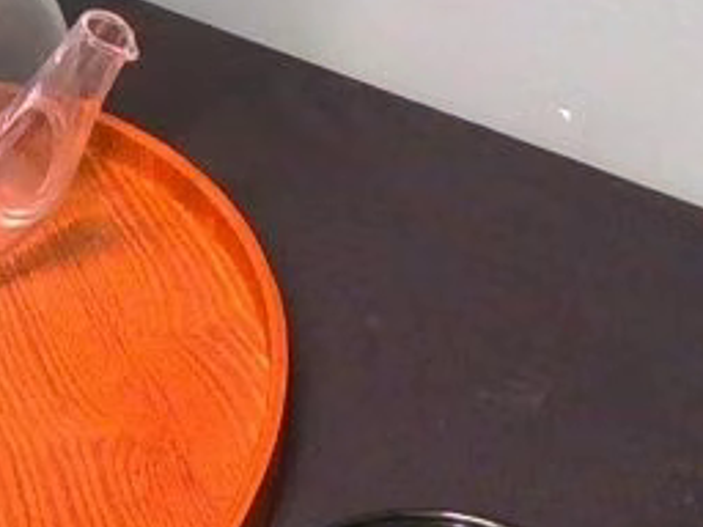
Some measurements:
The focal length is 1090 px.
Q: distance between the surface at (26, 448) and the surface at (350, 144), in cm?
19.8 centimetres

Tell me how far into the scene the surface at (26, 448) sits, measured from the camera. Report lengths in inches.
10.6 inches

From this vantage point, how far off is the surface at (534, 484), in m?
0.272 metres

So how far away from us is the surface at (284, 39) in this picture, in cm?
49.7 centimetres

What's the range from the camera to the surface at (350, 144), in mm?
424 millimetres

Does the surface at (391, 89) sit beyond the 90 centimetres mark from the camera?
no

